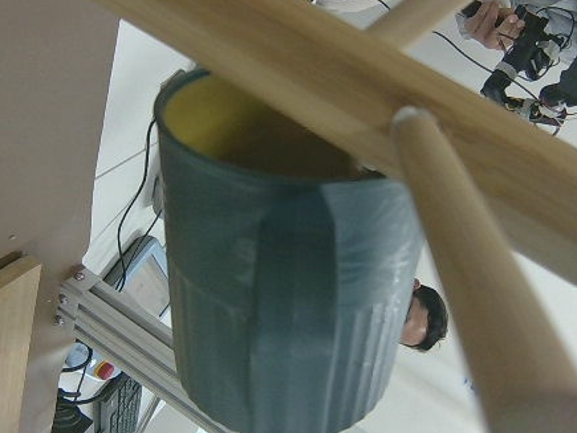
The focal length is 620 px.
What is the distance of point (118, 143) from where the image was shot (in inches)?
29.95

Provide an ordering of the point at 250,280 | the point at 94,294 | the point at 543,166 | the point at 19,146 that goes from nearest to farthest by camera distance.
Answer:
the point at 543,166, the point at 250,280, the point at 19,146, the point at 94,294

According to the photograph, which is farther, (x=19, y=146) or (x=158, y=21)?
(x=19, y=146)

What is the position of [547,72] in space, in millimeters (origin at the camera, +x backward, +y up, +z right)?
(-1091, 258, 462)

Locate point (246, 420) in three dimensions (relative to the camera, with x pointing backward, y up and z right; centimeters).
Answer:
(-15.6, -5.1, -1.1)

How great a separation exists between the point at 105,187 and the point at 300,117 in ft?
2.306

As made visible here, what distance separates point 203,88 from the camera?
0.156 metres

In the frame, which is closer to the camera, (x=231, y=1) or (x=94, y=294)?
(x=231, y=1)

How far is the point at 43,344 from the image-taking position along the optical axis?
0.618 metres

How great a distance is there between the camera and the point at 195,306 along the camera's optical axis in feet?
0.500

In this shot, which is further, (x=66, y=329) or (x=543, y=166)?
(x=66, y=329)

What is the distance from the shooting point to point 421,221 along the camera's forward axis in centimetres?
8.9

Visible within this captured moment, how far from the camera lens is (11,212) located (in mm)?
457

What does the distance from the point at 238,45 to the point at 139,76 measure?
0.622m

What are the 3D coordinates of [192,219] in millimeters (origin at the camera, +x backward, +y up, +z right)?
(-141, -1, -22)

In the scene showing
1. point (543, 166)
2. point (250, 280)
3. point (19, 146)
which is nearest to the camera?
point (543, 166)

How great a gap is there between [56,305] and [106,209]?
253 mm

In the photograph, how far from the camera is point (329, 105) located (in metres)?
0.125

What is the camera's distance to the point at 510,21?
1064 millimetres

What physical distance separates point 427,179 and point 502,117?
35mm

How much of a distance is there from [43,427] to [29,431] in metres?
0.039

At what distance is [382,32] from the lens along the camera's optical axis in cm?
13.4

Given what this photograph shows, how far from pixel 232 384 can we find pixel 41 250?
1.371ft
